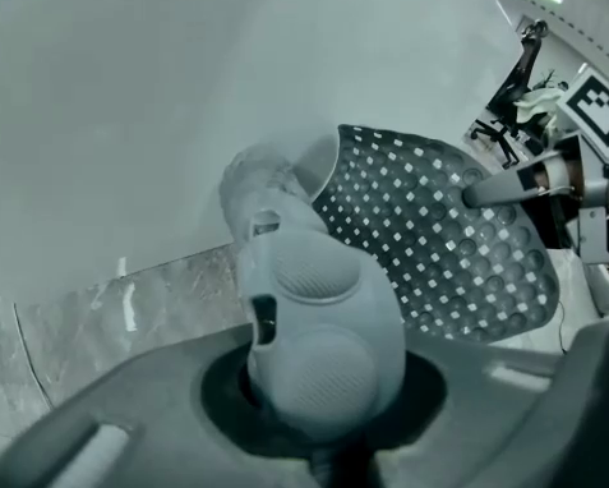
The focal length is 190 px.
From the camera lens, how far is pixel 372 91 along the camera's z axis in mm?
207

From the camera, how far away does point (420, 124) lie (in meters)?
0.31

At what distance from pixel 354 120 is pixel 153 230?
365mm

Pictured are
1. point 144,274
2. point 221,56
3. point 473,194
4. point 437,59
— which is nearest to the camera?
point 221,56

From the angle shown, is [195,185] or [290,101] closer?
[290,101]

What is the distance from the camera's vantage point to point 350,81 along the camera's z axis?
0.18 meters

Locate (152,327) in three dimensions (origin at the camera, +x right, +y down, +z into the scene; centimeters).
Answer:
(-29.9, 17.1, 32.0)

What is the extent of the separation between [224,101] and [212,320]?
36.2cm

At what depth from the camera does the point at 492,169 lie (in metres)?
0.97

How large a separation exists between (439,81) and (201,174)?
413 mm

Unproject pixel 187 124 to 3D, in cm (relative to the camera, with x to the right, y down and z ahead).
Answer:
(-12.5, -12.1, 16.3)

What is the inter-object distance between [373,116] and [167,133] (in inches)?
11.14

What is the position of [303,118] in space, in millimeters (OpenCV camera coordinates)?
(-3, -159, 215)

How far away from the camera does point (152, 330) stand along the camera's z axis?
318 mm

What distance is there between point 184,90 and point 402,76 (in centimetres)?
27.9

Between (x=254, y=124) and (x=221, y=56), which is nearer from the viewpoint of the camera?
(x=221, y=56)

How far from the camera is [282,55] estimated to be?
0.14 meters

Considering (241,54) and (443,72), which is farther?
(443,72)

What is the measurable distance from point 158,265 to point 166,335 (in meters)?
0.15

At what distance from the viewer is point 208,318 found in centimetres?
35.1

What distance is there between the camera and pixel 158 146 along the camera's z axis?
168 millimetres

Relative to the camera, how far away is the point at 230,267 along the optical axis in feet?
1.32

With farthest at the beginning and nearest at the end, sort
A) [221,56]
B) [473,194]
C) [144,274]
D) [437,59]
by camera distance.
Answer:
[144,274] > [437,59] > [473,194] > [221,56]
